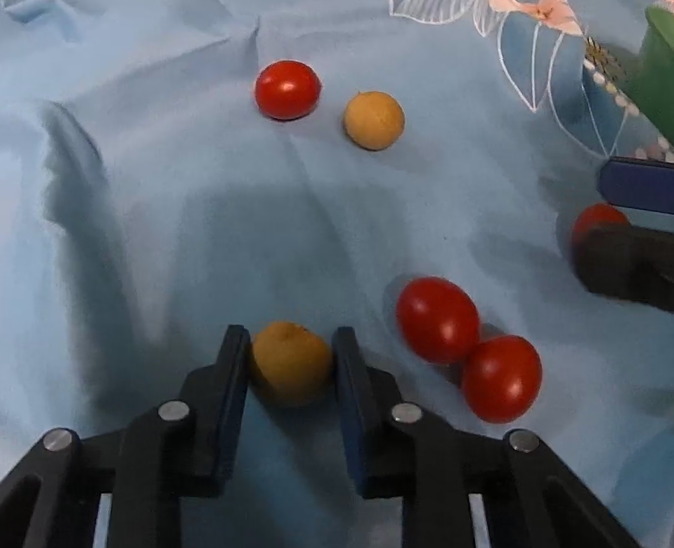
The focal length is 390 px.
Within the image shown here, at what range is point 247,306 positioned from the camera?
133 millimetres

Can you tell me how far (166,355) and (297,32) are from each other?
0.163 meters

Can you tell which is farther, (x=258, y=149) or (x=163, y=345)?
(x=258, y=149)

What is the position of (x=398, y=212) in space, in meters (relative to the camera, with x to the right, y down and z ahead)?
(0.025, -0.024, 0.155)

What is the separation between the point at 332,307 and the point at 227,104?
4.21 inches

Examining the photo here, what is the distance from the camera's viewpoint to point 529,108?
0.622ft

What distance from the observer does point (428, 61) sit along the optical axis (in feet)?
0.630

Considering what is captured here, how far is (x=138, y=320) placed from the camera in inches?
4.89

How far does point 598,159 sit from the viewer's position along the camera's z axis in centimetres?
17.5

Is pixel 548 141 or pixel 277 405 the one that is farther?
pixel 548 141

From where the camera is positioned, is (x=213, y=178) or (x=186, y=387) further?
(x=213, y=178)

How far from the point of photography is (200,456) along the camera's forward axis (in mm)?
69

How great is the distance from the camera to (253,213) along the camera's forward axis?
0.149 meters

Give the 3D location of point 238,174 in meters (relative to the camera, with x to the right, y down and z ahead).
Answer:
(-0.041, -0.041, 0.155)

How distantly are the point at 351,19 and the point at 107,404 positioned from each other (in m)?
0.208

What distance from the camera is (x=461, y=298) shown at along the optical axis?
0.120 m

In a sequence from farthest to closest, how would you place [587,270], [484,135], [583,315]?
1. [484,135]
2. [583,315]
3. [587,270]

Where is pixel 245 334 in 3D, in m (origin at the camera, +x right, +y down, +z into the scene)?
(-0.027, 0.018, 0.112)

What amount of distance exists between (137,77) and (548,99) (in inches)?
8.68

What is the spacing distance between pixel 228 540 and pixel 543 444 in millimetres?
93

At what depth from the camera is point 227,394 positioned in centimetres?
8.7

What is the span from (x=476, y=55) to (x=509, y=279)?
14.2 cm

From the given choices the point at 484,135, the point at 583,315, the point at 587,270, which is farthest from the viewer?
the point at 484,135
